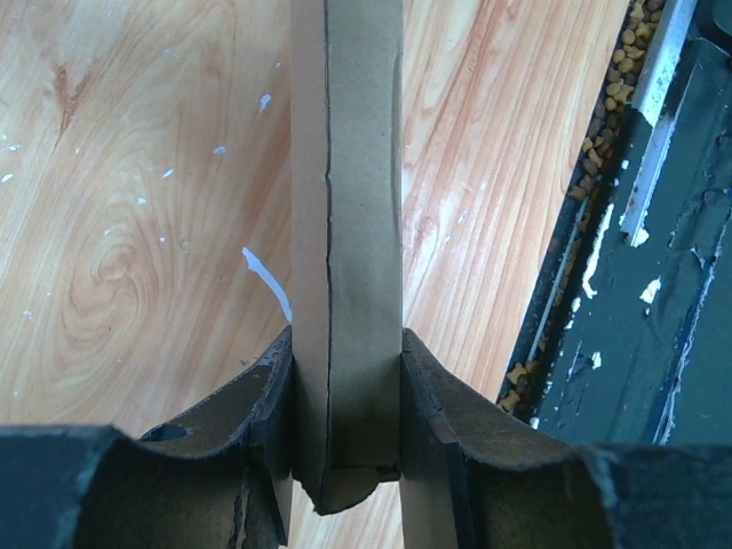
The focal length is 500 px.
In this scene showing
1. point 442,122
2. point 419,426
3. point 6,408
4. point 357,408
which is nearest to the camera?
point 419,426

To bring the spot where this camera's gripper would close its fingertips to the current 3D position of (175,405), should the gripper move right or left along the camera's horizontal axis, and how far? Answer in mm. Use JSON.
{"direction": "left", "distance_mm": 67}

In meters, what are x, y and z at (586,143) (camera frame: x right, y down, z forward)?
(0.110, -0.066, 0.250)

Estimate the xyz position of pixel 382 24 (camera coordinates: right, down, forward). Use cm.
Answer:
(0.4, -5.9, 11.7)

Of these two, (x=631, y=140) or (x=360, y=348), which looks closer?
(x=360, y=348)

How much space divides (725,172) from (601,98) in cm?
7.1

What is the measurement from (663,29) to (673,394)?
7.05 inches

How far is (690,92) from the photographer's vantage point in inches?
9.67

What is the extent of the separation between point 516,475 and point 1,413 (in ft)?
0.64

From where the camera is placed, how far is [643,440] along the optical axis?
0.24m

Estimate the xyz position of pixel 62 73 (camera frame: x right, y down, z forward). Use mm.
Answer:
(-110, -73, 175)

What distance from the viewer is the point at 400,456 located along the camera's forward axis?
0.11 meters

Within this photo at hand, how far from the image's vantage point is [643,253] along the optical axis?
238 mm

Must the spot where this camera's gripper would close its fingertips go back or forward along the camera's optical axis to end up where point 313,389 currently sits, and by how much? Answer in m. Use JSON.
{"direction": "back", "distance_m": 0.036}

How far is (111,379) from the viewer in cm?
17.9

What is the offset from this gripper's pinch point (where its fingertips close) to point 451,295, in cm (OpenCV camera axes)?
(4.1, -1.0, 6.4)

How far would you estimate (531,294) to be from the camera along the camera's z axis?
22.1 centimetres

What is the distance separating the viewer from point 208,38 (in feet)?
0.62

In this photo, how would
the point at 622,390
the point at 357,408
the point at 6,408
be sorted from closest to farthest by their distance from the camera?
the point at 357,408 < the point at 6,408 < the point at 622,390

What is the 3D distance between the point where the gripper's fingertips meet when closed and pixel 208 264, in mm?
71

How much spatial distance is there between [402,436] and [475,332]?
0.11 metres

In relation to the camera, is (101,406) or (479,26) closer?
(101,406)

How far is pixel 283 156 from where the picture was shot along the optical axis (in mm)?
195

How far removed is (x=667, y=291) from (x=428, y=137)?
139mm

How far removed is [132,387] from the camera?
0.594ft

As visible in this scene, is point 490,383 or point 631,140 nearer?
point 490,383
